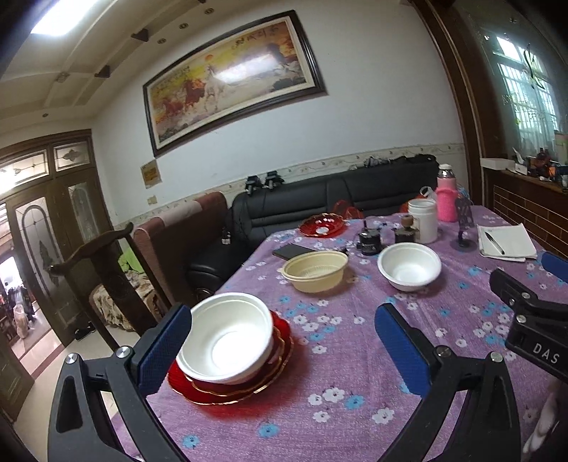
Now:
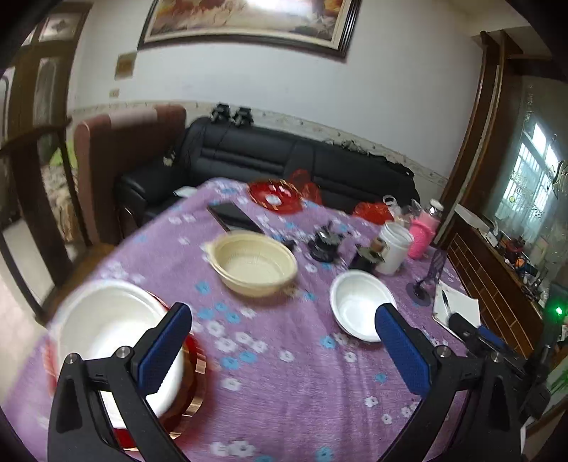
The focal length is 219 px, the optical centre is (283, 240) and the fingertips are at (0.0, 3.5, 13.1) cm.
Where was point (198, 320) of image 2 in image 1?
[286, 318]
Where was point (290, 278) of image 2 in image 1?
[343, 266]
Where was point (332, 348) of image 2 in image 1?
[395, 304]
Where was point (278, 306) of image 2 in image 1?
[344, 292]
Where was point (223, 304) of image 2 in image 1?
[302, 303]
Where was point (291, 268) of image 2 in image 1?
[344, 261]
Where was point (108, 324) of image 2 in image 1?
[216, 332]
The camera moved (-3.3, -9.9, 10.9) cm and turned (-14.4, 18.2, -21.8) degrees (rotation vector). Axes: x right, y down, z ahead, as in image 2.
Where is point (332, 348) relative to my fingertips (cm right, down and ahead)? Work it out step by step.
Match in image 1: (395, 304)
Lens distortion: large, but it mostly cancels out here
Corrected for the turn = (395, 304) rotated by (14.4, -18.2, 21.8) degrees = (298, 265)
Disparity in y = 265 - 348 = -83 px
Pixels from centre = 265 - 240 = 25 px
Depth = (focal length * move down - pixels from centre * move ahead) / disparity = (219 * (-9.9) - 25 * 10.9) / (-83) = (-2168.1 - 272.5) / (-83) = -2440.6 / (-83) = 29.4 cm
Right of the camera ≈ 7.4 cm
Down from the camera ≈ 16.2 cm
From the fingertips = (right, down, depth) - fingertips = (7.4, 16.2, 29.4) - (0.0, 3.5, 13.1) = (7.4, 12.7, 16.3) cm
Is that point where the fingertips would close? no
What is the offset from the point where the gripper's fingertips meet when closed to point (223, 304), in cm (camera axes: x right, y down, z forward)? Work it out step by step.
Match in image 1: (302, 303)
Lens distortion: small
Corrected for the turn = (302, 303) rotated by (14.4, -18.2, 21.8) degrees = (219, 238)
Disparity in y = 238 - 304 = -66 px
Pixels from centre = 238 - 240 = -2 px
Depth = (focal length * move down - pixels from centre * move ahead) / disparity = (219 * (-9.9) - (-2) * 10.9) / (-66) = (-2168.1 - (-21.8)) / (-66) = -2146.3 / (-66) = 32.5 cm
Right of the camera ≈ -9.5 cm
Down from the camera ≈ 10.0 cm
From the fingertips = (right, down, depth) - fingertips = (-9.5, 10.0, 32.5) - (0.0, 3.5, 13.1) = (-9.5, 6.5, 19.4) cm
Is that point where the fingertips would close? no
